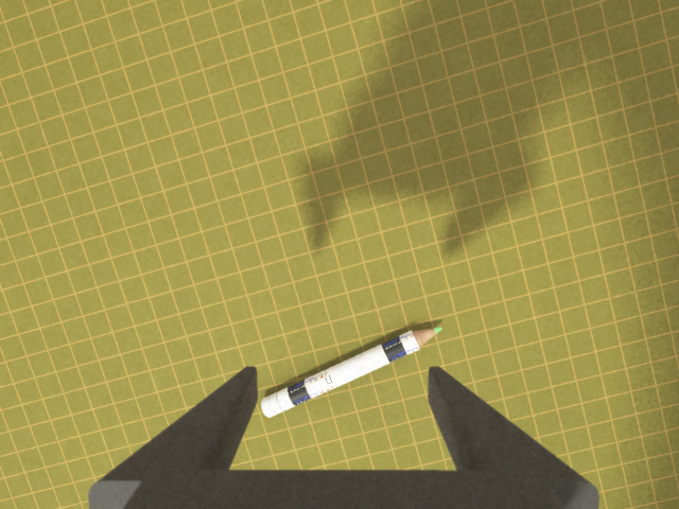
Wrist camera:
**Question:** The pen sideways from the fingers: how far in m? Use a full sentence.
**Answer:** The off-center distance of the pen from the gripper centerline is 0.002 metres to the right.

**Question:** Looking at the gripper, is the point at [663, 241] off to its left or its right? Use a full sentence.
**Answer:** To grasp the point at [663, 241], the jaws have to slide right.

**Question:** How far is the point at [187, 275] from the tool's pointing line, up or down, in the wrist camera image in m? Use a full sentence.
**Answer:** The TCP, moving up or down in the tool frame to center on the point at [187, 275], needs to go 0.022 metres up.

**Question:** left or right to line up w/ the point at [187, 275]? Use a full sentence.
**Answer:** The point at [187, 275] lies to the gripper's left.

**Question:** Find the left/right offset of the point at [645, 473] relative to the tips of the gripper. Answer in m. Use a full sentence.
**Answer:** The horizontal offset in the image from the tool tip to the point at [645, 473] is 0.168 metres to the right.

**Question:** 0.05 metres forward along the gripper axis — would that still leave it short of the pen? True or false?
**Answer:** true

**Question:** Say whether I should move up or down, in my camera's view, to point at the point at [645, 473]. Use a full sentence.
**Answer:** For pointing at the point at [645, 473], the required shift in the wrist image is down.

